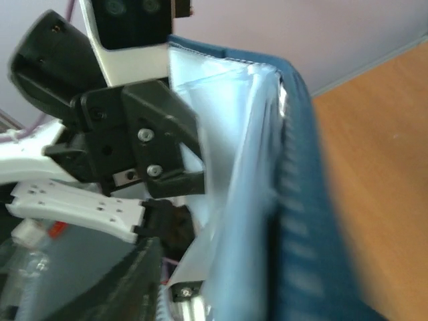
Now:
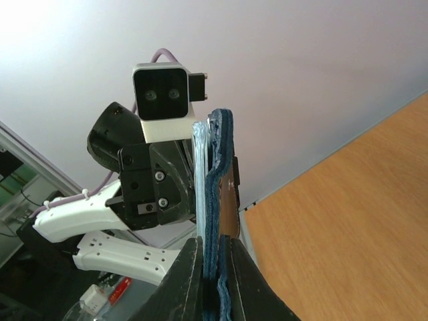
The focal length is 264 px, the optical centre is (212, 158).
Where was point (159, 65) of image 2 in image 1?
moved
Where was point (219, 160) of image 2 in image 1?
moved
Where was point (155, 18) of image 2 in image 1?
out of view
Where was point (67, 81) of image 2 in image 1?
out of view
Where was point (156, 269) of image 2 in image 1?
[112, 220]
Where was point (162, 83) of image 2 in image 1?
moved
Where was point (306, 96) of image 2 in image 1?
[283, 38]
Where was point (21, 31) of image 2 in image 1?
out of view
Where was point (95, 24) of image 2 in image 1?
out of view
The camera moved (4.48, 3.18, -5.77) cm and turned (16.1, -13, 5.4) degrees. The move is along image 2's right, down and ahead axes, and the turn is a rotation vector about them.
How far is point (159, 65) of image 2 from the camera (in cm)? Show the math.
In image 1: it moved, so can't triangulate
Depth by eye ≈ 20.3 cm
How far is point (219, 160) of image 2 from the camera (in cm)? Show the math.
In image 1: it moved, so can't triangulate
Depth by eye ≈ 8.0 cm
